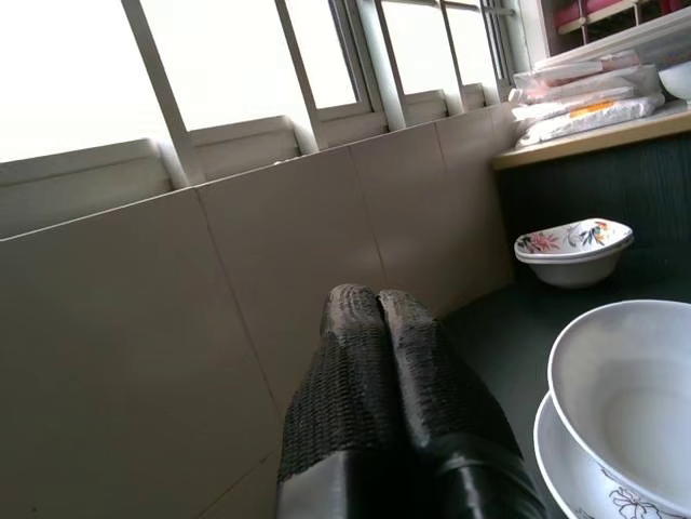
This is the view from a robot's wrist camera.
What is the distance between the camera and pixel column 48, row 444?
Looks like 26.2 cm.
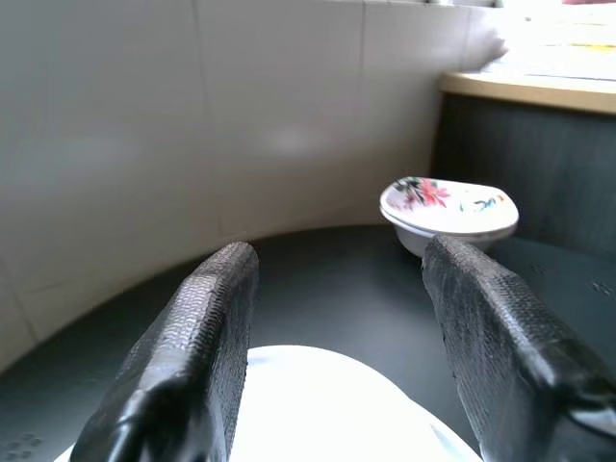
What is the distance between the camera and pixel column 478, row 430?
Looks like 7.3 cm.
